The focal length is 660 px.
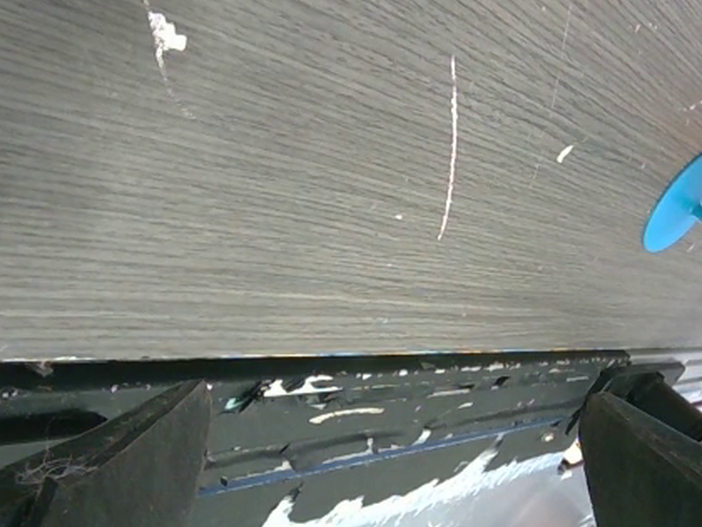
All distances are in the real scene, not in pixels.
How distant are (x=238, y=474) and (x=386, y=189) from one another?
14.2 centimetres

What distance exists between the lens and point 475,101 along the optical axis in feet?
0.773

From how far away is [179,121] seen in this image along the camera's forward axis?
0.175 m

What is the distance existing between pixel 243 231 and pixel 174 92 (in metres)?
0.051

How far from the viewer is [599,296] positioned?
0.413 meters

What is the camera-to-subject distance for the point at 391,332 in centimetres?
29.3

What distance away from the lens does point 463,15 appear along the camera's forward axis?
8.24 inches

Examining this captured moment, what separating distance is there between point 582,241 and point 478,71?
160mm

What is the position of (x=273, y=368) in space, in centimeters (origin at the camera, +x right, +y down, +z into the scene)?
(-3.0, 4.2, 25.9)

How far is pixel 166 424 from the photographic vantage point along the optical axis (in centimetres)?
12.2

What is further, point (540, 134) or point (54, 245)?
point (540, 134)

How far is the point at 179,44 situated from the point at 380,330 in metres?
0.156

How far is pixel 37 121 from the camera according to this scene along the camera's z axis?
0.155 meters

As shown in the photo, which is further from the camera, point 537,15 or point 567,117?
point 567,117

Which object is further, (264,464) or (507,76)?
(264,464)

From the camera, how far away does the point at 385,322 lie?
0.285 meters

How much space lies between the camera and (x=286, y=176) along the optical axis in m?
0.206

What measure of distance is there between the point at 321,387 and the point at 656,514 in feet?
0.645

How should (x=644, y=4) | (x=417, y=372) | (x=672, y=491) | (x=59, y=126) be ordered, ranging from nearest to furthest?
(x=672, y=491), (x=59, y=126), (x=644, y=4), (x=417, y=372)

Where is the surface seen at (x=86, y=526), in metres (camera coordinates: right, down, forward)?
(-0.037, 0.037, 0.091)

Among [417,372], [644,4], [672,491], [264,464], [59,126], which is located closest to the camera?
[672,491]

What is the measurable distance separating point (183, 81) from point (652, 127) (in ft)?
0.812

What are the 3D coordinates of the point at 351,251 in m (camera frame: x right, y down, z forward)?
(0.001, -0.004, 0.244)
